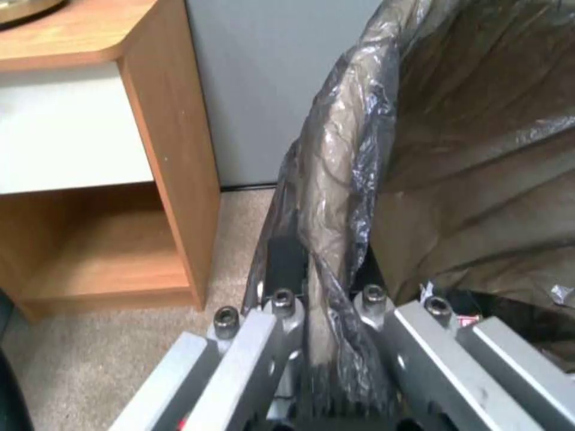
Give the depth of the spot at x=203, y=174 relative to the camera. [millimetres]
Looks like 705 mm.
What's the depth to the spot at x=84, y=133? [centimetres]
The camera is 41.6 cm from the spot at x=84, y=133.
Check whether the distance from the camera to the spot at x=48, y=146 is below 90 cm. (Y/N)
Y
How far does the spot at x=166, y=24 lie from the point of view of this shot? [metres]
Approximately 0.502 m.
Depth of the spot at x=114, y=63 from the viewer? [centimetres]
Depth: 36.6 cm.
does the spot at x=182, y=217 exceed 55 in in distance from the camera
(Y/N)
N
